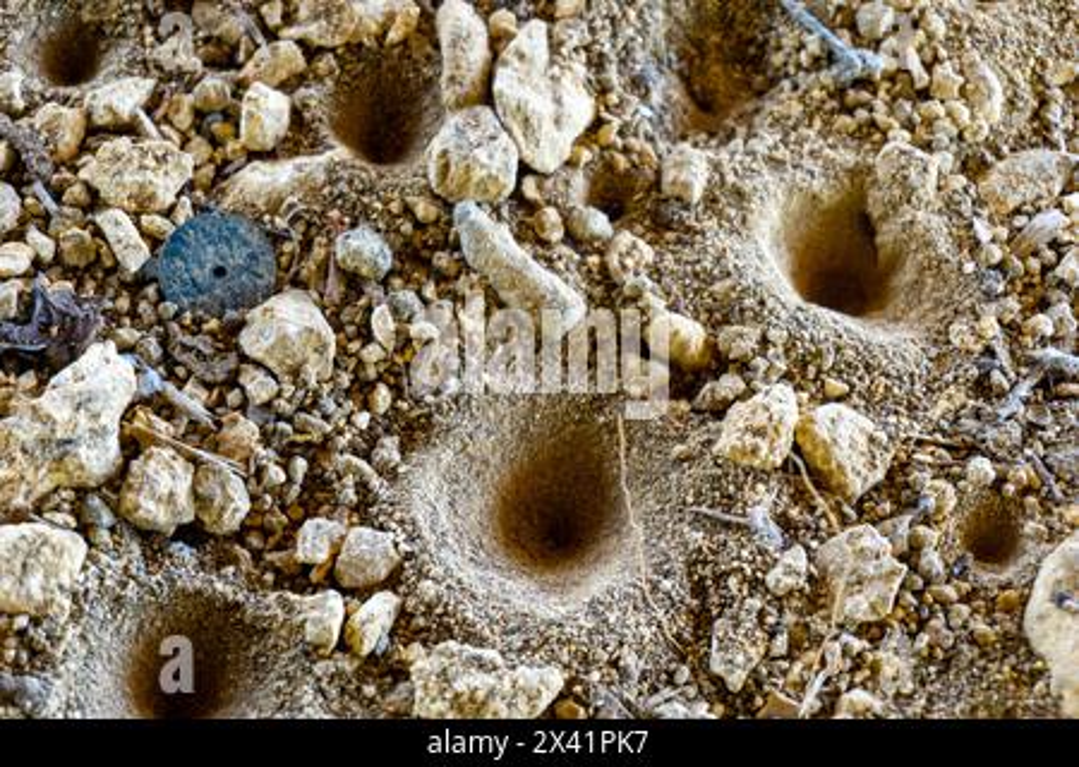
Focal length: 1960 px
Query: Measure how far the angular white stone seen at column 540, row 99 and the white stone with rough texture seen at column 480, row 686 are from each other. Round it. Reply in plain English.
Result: The distance separating the angular white stone seen at column 540, row 99 and the white stone with rough texture seen at column 480, row 686 is roughly 4 in.
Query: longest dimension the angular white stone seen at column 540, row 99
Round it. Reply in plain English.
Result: The longest measurement of the angular white stone seen at column 540, row 99 is around 1 in.
